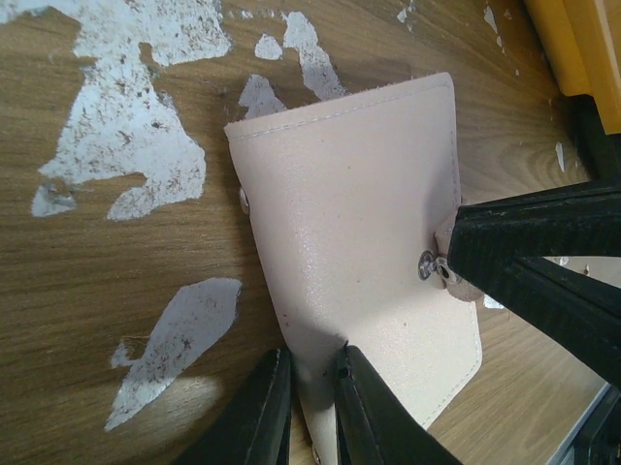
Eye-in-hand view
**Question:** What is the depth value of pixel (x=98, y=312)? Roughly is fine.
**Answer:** 70 mm

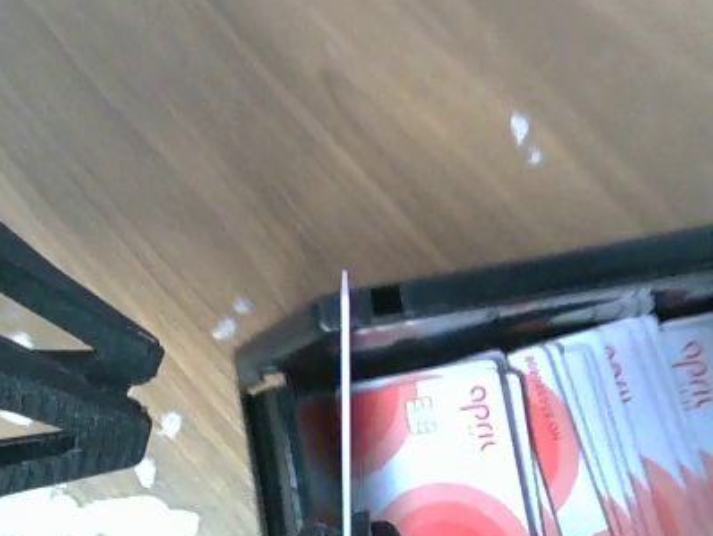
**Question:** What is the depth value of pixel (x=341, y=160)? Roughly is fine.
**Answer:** 255 mm

